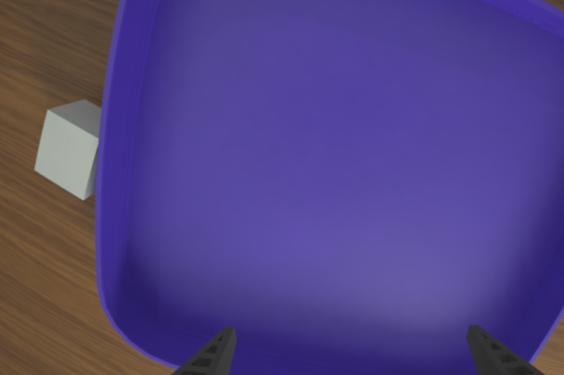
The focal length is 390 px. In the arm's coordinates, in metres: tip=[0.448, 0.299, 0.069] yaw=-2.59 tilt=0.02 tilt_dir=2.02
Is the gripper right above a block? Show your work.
Block: at (70, 147)
Where the gripper would land: (344, 226)
Gap right in the picture ≈ -0.144 m
Gap up in the picture ≈ 0.057 m
Picture right, in the arm's axes = (cos(yaw), sin(yaw)) = (cos(-2.59), sin(-2.59)) = (-0.852, -0.524)
Picture up, in the arm's axes = (-sin(yaw), cos(yaw)) = (0.524, -0.852)
Move = gap right · picture right + gap up · picture up = -0.144 · (-0.852, -0.524) + 0.057 · (0.524, -0.852) = (0.153, 0.027) m
New position = tip + move = (0.448, 0.299) + (0.153, 0.027) = (0.601, 0.326) m
Distance to move = √(0.153² + 0.027²) = 0.155 m
Lined up (within 0.02 m)? 0.155 ≥ 0.02, so no
